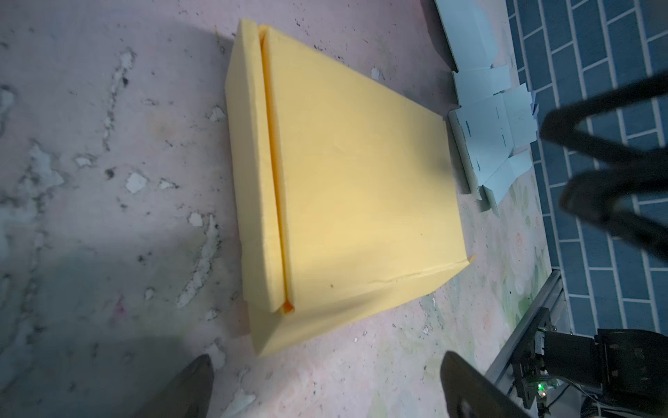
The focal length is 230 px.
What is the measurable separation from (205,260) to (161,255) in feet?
0.056

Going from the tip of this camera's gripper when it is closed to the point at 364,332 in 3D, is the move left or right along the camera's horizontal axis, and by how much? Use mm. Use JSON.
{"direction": "right", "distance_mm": 29}

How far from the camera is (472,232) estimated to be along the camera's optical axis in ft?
0.972

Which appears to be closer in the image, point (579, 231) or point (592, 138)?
point (592, 138)

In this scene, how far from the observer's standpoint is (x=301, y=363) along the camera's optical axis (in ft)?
0.438

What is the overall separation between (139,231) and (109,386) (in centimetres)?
5.4

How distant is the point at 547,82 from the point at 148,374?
855mm

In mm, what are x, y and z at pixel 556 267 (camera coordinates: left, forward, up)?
(-591, 596, -93)

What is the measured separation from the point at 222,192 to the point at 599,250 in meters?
0.802

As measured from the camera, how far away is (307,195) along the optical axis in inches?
3.73

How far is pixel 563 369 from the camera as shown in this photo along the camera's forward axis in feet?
1.116

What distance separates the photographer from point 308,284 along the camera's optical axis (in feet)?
0.286

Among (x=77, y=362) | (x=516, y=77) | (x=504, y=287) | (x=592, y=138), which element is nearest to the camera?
(x=77, y=362)

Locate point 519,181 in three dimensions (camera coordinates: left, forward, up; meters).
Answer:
(-0.377, 0.453, 0.084)

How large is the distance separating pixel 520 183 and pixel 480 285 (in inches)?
11.35

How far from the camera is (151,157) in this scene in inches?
4.00

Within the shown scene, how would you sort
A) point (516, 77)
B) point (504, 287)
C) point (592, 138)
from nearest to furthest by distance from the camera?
point (592, 138) → point (504, 287) → point (516, 77)

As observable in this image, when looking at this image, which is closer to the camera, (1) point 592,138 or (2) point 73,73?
(2) point 73,73

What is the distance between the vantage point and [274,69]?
0.093 m

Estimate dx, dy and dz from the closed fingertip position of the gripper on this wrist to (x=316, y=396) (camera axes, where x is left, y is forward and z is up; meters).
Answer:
(0.004, 0.043, -0.041)

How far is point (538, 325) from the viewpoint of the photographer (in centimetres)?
39.2

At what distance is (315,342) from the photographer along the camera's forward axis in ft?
0.462

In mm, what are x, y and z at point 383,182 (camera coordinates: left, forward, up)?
(-32, 129, 23)

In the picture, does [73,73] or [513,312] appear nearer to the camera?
[73,73]

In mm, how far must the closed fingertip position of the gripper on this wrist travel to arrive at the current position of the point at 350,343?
69

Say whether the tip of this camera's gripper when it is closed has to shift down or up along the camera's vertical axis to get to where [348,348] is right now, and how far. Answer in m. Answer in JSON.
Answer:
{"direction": "down", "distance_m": 0.023}

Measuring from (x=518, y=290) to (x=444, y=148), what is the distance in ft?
1.137
